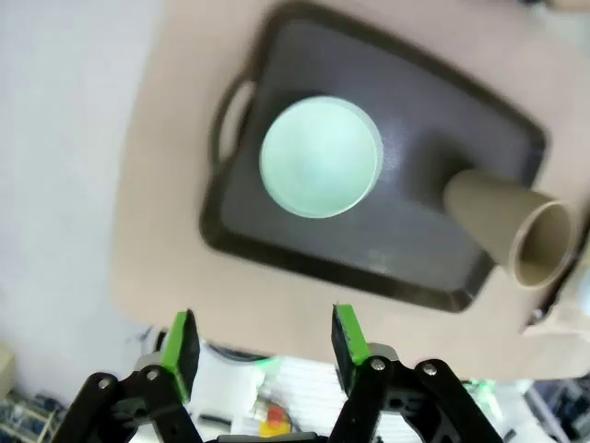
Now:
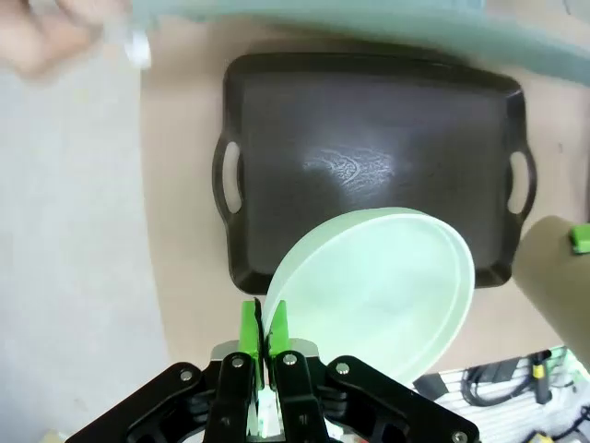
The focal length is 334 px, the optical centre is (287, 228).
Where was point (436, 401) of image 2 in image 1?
hidden
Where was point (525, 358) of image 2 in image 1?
hidden
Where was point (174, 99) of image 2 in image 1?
[197, 18]
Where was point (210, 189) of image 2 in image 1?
[204, 128]
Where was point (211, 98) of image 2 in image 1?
[238, 31]
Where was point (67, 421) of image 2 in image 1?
out of view
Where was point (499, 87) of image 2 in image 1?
[527, 132]
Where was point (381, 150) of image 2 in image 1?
[394, 148]
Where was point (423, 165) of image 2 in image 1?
[428, 177]
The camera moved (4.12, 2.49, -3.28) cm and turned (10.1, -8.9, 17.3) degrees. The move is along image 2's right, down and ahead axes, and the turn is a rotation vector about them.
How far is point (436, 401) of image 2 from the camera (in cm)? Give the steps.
Match in image 1: hidden, so can't triangulate
Depth ≈ 64.0 cm
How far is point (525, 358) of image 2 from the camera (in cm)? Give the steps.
Match in image 1: hidden, so can't triangulate
Depth ≈ 62.1 cm
